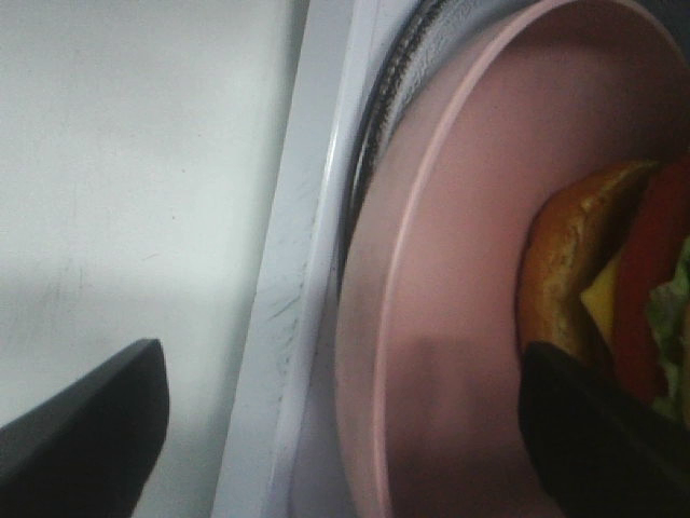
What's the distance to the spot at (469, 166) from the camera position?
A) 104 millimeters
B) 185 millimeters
B)
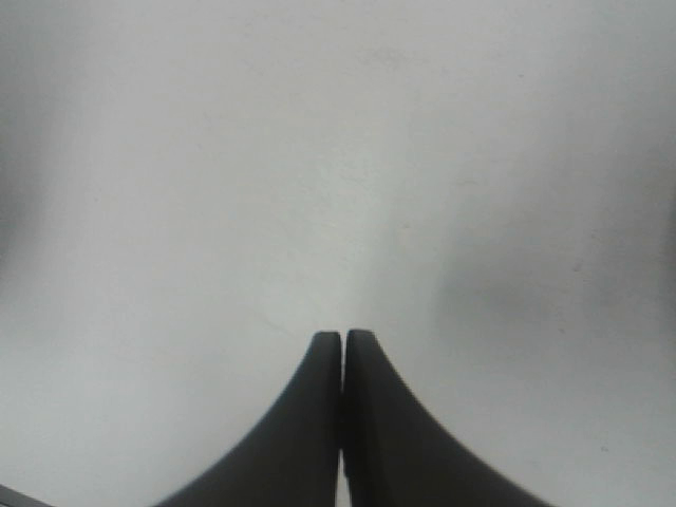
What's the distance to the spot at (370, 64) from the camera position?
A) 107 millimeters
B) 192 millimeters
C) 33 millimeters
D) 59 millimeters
B)
